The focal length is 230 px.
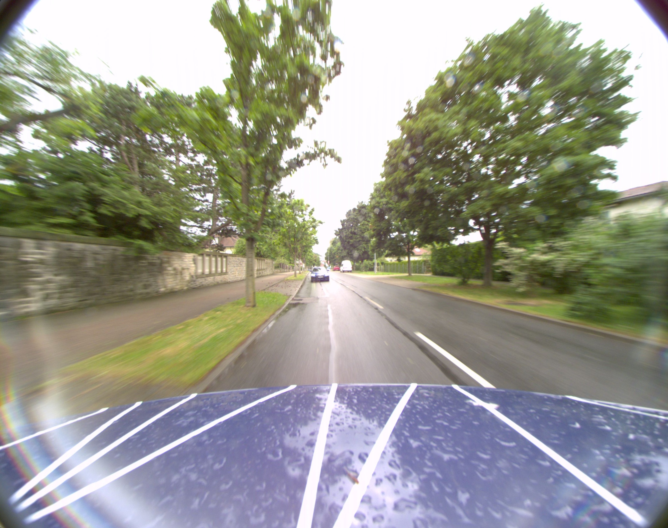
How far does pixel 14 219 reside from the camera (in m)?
6.53

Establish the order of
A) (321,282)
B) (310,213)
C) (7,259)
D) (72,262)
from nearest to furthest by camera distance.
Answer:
(7,259)
(72,262)
(321,282)
(310,213)

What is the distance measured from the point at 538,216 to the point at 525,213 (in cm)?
64

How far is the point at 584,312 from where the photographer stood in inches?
204

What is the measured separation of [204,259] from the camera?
14.1 meters

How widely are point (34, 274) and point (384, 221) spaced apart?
23.6m

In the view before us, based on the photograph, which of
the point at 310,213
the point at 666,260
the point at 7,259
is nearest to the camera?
the point at 666,260

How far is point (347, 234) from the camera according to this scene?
46049 millimetres

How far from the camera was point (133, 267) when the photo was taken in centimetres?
864

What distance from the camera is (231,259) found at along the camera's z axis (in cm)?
1866

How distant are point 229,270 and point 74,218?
1020 centimetres

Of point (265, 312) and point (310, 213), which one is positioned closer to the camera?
point (265, 312)

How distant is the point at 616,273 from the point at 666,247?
98 centimetres

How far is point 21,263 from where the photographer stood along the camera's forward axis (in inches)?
213

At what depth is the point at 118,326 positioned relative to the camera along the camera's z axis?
5.66 meters

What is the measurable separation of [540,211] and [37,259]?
15.0 meters

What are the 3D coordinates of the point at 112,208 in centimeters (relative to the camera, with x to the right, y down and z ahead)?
(-790, -207, 832)

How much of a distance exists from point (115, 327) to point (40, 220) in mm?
5045

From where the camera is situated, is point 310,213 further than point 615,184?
Yes

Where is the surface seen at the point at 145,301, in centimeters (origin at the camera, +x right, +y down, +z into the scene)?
(-744, 135, 918)

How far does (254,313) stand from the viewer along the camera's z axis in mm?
7809

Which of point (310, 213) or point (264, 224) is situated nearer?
point (264, 224)

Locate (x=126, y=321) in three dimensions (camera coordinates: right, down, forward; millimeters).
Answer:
(-5511, 1436, 6194)
